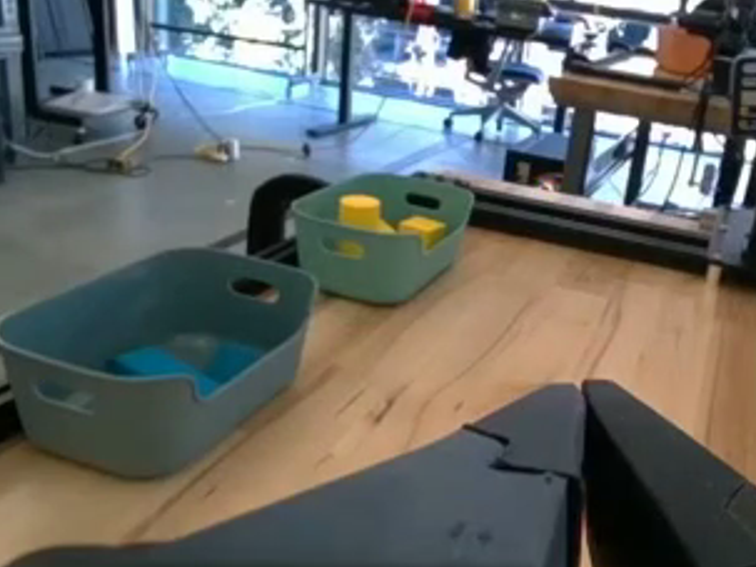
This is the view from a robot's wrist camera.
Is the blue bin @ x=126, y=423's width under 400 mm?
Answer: yes
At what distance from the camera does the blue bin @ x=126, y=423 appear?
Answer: 353 mm
